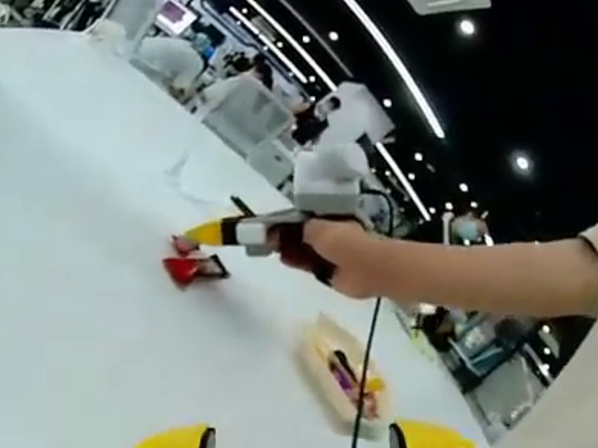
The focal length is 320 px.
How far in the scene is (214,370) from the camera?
0.267 meters

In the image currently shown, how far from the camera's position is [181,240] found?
0.370 meters

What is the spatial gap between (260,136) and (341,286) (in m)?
1.851

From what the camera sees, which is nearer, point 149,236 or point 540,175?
point 149,236

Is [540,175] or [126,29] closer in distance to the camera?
[126,29]

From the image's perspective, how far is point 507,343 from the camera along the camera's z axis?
1.740m

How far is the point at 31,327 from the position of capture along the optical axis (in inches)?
5.79

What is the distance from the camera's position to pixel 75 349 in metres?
0.167

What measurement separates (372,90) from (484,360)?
15.293 feet

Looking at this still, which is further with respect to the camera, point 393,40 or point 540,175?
point 393,40

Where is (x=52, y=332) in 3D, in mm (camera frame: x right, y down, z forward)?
(-164, 64, 160)

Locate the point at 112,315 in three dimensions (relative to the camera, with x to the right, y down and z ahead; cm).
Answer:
(-14.7, 6.7, 21.7)

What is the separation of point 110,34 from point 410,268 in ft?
3.114

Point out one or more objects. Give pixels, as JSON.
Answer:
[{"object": "black cable", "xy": [355, 436]}, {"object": "shallow yellowish container", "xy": [337, 372]}]

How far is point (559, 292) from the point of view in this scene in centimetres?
25.2

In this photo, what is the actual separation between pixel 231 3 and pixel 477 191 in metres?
4.256

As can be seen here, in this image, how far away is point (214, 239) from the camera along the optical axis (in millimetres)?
339

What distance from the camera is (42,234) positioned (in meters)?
0.206
